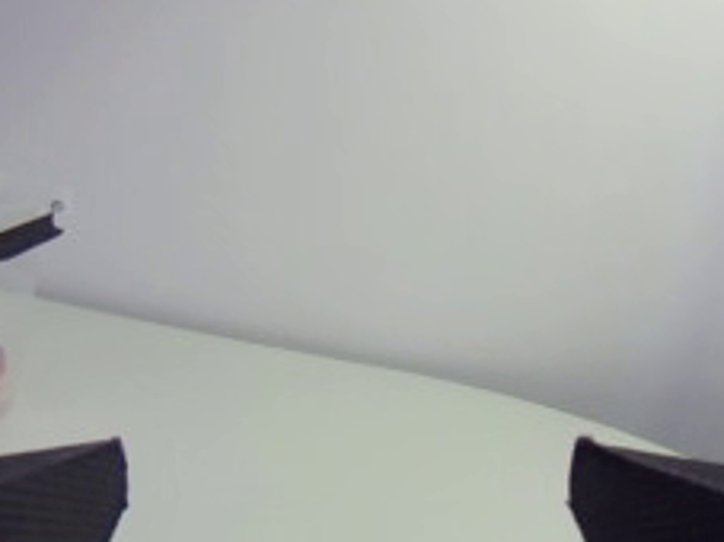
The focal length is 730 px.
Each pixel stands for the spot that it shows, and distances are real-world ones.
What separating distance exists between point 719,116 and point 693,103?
4.0 centimetres

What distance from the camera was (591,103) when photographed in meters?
0.784

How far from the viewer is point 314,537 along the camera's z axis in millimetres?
460

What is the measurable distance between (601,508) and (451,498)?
0.477 meters

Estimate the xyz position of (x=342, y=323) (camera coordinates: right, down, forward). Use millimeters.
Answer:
(-22, 60, 831)

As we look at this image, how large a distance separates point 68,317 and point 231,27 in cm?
36.2

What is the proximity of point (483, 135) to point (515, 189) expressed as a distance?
72 mm

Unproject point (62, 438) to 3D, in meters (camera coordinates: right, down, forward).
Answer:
(-0.224, 0.125, 0.500)

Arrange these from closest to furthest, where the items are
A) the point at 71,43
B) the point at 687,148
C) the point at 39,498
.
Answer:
the point at 39,498 → the point at 71,43 → the point at 687,148

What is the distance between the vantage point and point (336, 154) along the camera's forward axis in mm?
786

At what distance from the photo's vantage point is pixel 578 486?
3.95 inches

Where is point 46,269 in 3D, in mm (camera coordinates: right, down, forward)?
(-372, -2, 800)

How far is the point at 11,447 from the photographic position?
0.466 meters

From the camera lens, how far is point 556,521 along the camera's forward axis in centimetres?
53.7

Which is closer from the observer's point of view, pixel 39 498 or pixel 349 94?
pixel 39 498

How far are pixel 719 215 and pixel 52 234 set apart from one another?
2.439 ft

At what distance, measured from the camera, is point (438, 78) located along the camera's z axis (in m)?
0.771

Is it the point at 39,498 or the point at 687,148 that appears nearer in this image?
the point at 39,498

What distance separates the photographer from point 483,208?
0.807 m

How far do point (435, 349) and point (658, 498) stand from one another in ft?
2.522

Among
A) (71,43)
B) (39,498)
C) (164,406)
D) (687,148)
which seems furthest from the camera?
(687,148)

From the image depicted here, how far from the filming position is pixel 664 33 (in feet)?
2.514

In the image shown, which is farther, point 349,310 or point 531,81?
point 349,310
